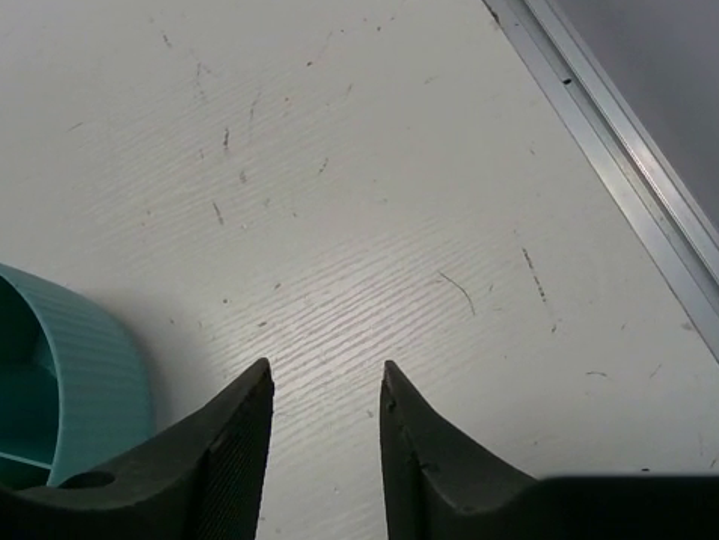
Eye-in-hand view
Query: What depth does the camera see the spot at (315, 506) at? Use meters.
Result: Roughly 0.286 m.
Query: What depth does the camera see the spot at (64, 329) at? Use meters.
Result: Roughly 0.238 m.
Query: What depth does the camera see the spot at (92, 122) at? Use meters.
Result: Roughly 0.358 m.
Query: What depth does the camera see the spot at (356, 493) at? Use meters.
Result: Roughly 0.285 m.
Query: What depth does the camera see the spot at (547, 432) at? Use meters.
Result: Roughly 0.281 m.
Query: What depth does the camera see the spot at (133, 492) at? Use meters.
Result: Roughly 0.069 m.
